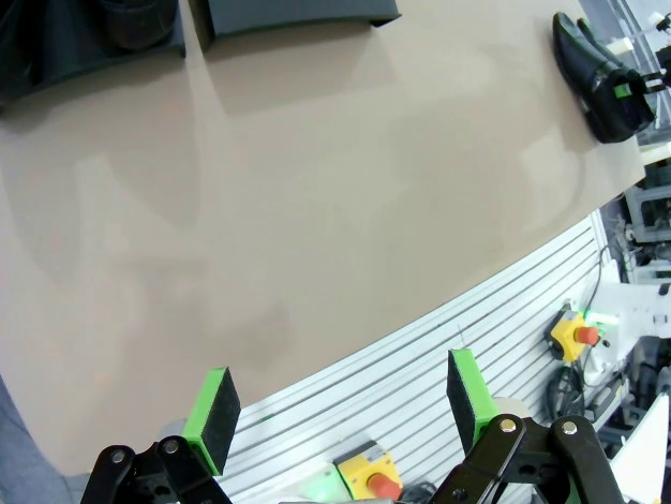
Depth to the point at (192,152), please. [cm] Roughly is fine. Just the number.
36
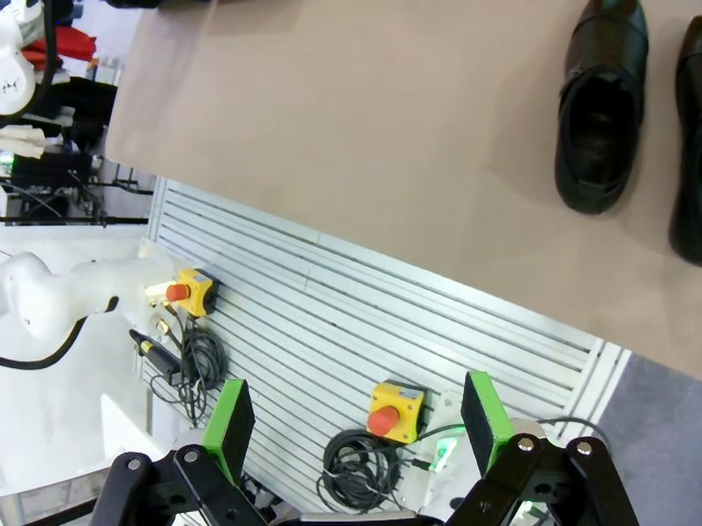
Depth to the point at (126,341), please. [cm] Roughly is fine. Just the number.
178
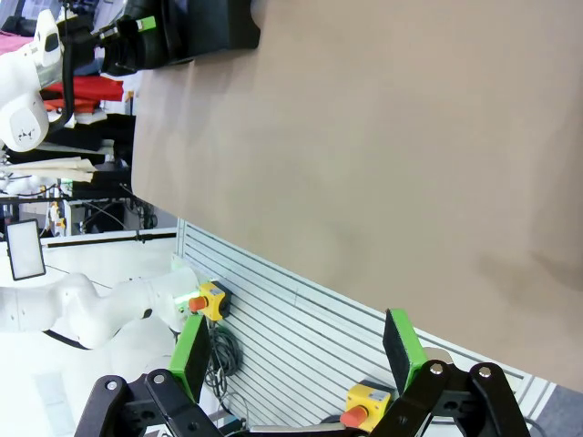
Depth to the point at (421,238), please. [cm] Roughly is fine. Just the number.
37
